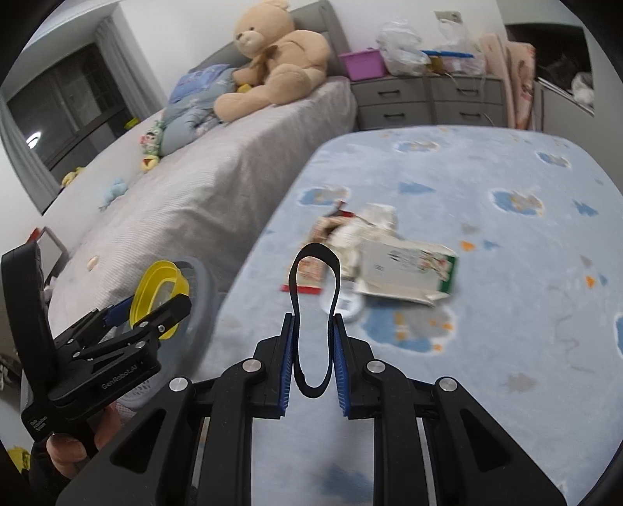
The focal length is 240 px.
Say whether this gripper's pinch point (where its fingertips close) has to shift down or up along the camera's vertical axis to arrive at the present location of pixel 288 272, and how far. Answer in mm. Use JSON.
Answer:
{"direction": "up", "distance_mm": 22}

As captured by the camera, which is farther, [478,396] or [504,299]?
[504,299]

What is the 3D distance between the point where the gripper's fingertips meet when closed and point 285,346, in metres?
0.041

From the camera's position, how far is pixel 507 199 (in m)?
0.233

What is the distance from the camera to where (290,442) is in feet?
0.505

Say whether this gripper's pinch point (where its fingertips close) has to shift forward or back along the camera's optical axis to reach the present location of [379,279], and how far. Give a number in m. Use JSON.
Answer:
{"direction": "forward", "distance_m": 0.073}

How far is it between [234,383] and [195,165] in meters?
0.698

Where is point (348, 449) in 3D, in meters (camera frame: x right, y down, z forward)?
(0.028, 0.143, 0.137)

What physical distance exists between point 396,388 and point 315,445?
13.8 centimetres

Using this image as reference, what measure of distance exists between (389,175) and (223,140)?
2.028ft

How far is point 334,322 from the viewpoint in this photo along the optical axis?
0.112 meters

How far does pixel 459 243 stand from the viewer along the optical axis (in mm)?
224

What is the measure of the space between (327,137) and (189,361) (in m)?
0.997

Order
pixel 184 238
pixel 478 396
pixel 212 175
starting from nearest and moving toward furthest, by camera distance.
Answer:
pixel 478 396
pixel 184 238
pixel 212 175

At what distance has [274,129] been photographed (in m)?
0.685

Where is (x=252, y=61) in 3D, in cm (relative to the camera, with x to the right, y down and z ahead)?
(-36.0, -121.5, 104.3)

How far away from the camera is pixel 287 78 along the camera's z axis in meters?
0.762

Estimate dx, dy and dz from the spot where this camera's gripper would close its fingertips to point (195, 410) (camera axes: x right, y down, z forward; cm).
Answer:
(-3.8, 1.1, -7.1)

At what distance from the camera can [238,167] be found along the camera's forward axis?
1.906 feet

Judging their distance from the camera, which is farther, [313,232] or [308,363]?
[313,232]

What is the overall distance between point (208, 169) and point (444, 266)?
0.572 metres

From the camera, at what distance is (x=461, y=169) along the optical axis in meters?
0.302

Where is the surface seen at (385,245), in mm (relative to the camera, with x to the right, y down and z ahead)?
(61, -13, 193)

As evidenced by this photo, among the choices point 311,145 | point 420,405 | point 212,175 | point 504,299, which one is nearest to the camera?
point 420,405

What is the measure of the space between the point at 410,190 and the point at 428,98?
3.951 ft

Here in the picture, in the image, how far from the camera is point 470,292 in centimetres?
18.6

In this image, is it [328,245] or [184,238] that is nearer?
[328,245]
